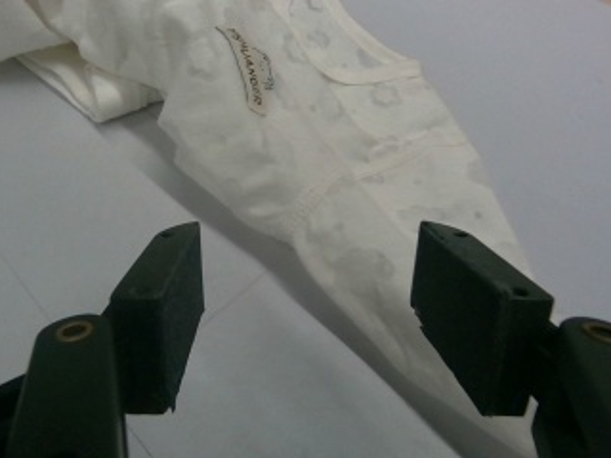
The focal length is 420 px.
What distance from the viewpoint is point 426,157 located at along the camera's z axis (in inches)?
8.07

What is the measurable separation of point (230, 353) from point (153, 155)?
0.101 meters

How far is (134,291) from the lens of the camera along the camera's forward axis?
0.067 m

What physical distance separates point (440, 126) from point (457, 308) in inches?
6.03

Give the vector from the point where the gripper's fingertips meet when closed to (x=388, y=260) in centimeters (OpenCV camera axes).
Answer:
(2.9, 0.4, 3.2)

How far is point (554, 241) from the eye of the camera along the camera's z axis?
195 millimetres

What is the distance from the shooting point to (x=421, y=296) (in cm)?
9.7

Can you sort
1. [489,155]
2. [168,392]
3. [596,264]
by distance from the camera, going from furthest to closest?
[489,155]
[596,264]
[168,392]

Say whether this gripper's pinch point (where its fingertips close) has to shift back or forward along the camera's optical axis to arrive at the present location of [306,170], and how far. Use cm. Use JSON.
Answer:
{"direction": "forward", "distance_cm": 4.5}

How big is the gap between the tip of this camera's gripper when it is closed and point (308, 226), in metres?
0.040

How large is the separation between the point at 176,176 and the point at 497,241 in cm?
14.6

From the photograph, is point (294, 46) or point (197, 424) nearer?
point (197, 424)

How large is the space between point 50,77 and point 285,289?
0.167m

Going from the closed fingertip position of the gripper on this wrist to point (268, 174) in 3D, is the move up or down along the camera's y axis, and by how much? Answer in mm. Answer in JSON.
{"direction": "up", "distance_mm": 27}

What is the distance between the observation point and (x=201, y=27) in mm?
153

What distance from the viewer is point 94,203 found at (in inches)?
6.86

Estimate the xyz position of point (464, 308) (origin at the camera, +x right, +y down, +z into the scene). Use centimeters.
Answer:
(3.0, 1.5, 8.1)

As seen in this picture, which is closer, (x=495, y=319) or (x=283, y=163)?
(x=495, y=319)

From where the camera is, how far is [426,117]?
0.717 ft

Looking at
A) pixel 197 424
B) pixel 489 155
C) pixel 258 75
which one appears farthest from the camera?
pixel 489 155

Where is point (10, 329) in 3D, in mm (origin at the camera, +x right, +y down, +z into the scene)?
(-108, 37, 142)

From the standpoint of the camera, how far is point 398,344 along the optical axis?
0.144 m

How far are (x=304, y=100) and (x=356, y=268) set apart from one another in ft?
0.289

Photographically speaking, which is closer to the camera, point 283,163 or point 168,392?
point 168,392

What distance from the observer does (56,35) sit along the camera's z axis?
0.617ft

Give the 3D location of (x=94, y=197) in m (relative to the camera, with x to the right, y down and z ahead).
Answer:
(-0.093, -0.014, 0.176)

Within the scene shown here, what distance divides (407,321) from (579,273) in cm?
9.7
